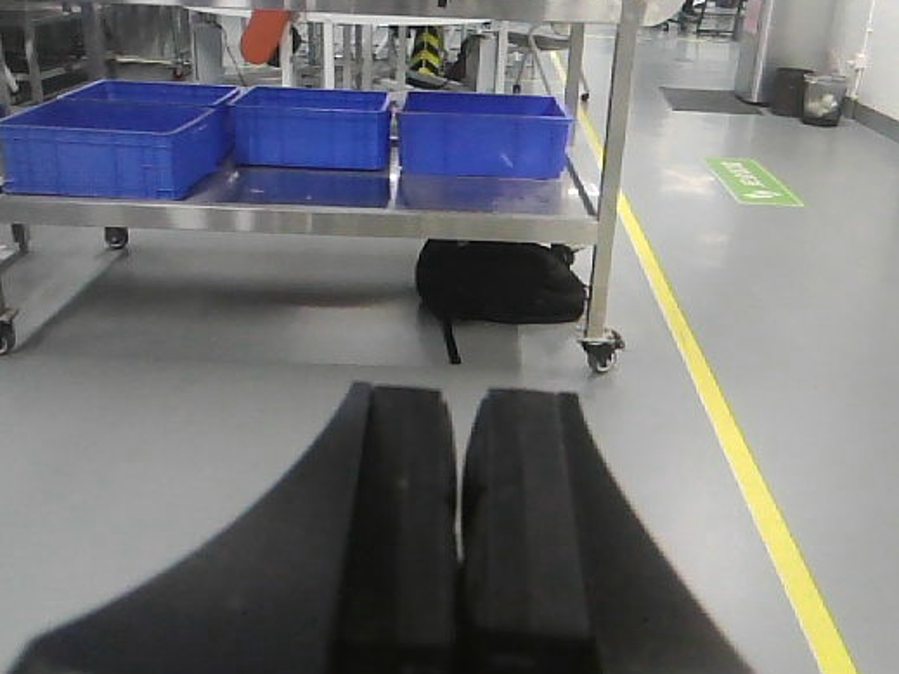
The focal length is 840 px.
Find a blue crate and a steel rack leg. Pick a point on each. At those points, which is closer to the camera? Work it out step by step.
Blue crate: pixel (498, 136), depth: about 223.7 cm
Steel rack leg: pixel (601, 343), depth: about 198.4 cm
Comparison: 198.4 < 223.7
Answer: steel rack leg
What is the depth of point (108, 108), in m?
2.255
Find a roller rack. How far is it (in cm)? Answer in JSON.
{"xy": [579, 219], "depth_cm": 190.9}
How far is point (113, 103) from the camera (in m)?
2.263
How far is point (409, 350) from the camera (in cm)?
210.2
